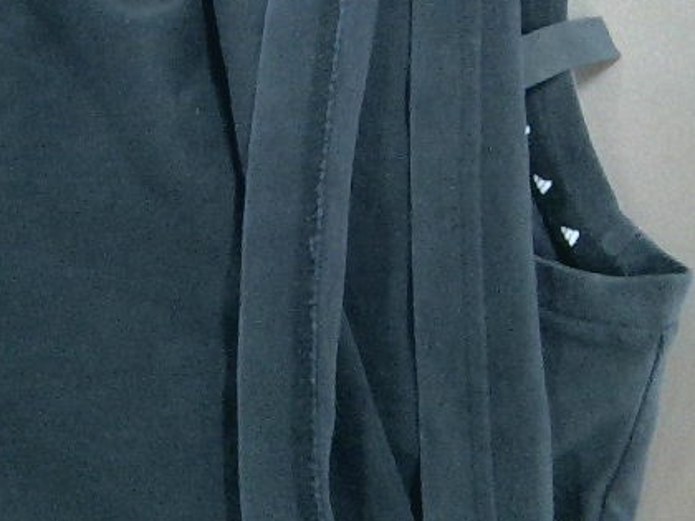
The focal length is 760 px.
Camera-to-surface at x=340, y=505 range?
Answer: Approximately 8.8 inches
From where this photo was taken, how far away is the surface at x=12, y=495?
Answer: Approximately 8.3 inches
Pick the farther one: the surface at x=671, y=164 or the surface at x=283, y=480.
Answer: The surface at x=671, y=164
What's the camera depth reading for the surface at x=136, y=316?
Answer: Approximately 8.7 inches
